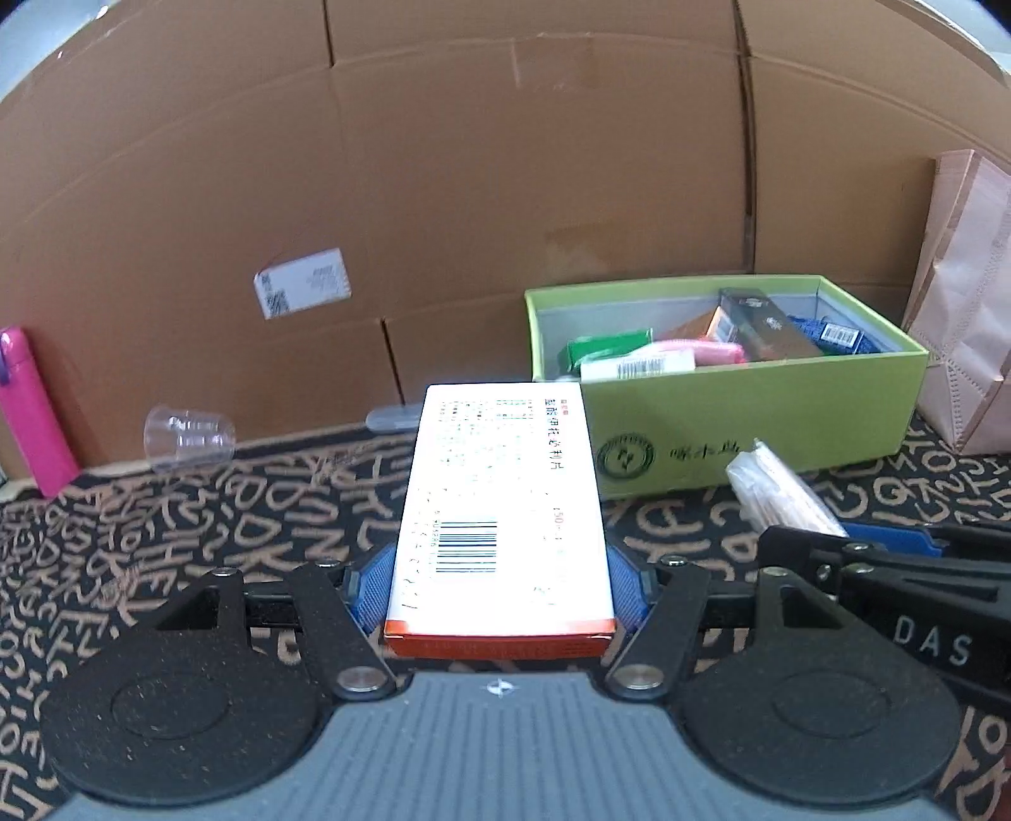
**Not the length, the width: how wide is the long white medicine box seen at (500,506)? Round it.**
2 in.

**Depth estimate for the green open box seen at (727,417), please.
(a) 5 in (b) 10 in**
(b) 10 in

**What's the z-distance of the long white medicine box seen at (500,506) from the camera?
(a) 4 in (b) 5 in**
(b) 5 in

